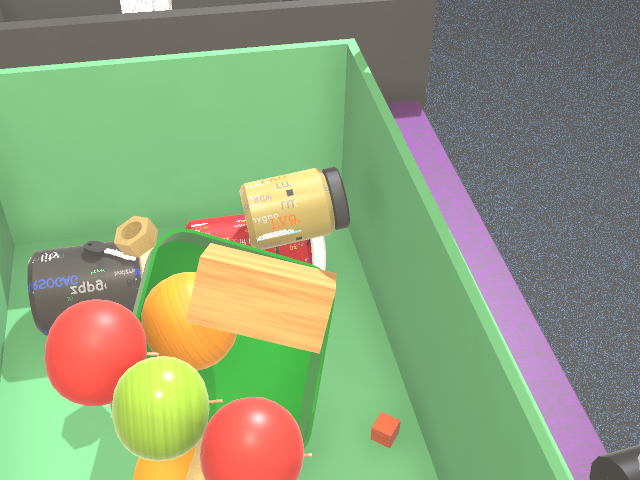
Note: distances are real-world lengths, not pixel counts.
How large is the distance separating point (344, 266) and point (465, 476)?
0.326m

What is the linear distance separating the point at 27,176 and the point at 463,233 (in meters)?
0.493

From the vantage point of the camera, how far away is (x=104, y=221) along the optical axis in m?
0.919

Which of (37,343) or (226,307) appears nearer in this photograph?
(226,307)

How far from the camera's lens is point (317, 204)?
764 millimetres

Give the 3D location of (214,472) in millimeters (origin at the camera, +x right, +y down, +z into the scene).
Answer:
(-71, 157, 543)

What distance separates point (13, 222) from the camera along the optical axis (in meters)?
0.893

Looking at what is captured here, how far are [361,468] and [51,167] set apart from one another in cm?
45.2

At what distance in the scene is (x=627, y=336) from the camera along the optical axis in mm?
1698

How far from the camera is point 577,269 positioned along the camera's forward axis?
6.062ft

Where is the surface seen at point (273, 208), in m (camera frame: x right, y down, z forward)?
(-0.044, -0.030, 0.760)

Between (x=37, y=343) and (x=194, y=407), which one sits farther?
(x=37, y=343)

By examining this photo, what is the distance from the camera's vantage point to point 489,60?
8.389 feet

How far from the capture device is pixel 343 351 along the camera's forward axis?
80.6 cm

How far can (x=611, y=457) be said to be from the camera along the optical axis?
535mm

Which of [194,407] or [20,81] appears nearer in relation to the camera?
[194,407]

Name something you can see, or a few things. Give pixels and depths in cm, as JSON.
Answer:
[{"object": "jar", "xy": [294, 207], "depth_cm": 76.2}, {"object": "block", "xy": [262, 297], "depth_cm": 58.3}]

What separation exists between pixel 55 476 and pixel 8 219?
12.61 inches
